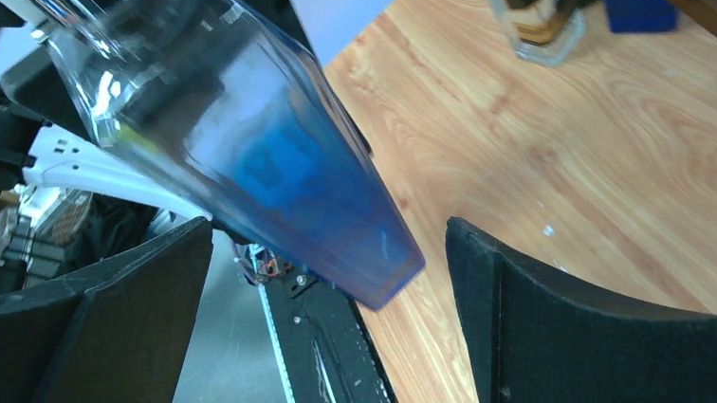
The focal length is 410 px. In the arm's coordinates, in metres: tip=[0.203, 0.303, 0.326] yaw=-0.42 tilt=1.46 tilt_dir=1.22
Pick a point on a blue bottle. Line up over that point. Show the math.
Blue bottle: pixel (639, 14)
Where the gripper would land: (531, 350)
Offset right in the image ≈ 0.184 m
Offset up in the image ≈ 0.290 m
Image right, in the arm's axes = (cos(yaw), sin(yaw)) = (cos(-0.42), sin(-0.42)) = (0.913, -0.408)
Image up, in the arm's axes = (-sin(yaw), cos(yaw)) = (0.408, 0.913)
Move = offset right × image right + offset up × image up = 0.184 × (0.913, -0.408) + 0.290 × (0.408, 0.913) = (0.286, 0.190) m
New position = tip + move = (0.203, 0.303) + (0.286, 0.190) = (0.489, 0.493) m
Length of the move = √(0.286² + 0.190²) = 0.343 m
Lined up already (within 0.02 m)? 0.343 ≥ 0.02, so no
